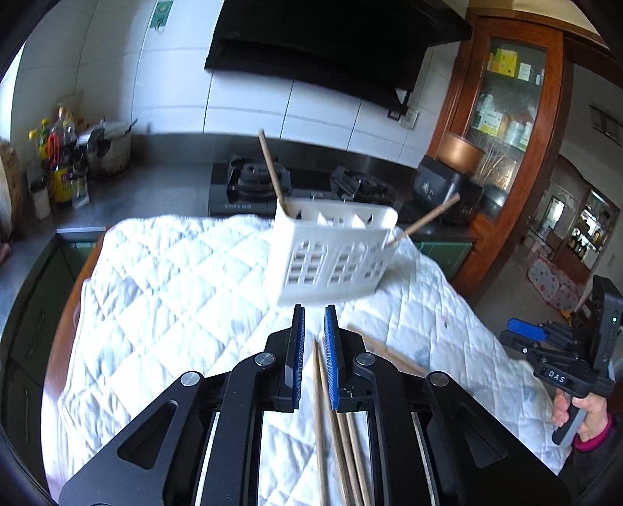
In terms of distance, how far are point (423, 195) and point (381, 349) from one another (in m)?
0.86

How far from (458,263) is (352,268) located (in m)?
0.93

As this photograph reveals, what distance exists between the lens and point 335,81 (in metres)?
0.79

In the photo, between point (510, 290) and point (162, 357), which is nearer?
point (162, 357)

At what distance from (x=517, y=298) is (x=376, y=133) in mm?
2548

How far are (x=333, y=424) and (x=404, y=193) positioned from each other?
1.14 metres

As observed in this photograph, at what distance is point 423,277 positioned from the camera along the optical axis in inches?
19.75

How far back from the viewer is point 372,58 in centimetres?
73.8

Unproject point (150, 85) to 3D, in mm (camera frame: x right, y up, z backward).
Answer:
(-636, 647, -592)

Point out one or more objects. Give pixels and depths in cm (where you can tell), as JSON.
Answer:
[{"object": "wooden cabinet", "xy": [506, 117]}, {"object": "white plastic utensil holder", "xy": [331, 253], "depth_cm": 30.9}]

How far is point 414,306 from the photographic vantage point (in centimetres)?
41.5

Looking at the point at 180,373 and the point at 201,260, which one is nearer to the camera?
the point at 180,373

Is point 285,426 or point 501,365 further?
point 501,365

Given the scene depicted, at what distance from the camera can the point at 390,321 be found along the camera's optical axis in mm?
375

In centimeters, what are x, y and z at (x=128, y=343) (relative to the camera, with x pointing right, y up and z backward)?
(-23.5, -11.6, -22.0)

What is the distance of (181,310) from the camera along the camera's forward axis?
29.1cm

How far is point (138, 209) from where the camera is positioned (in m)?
0.49

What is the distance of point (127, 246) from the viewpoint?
1.146ft
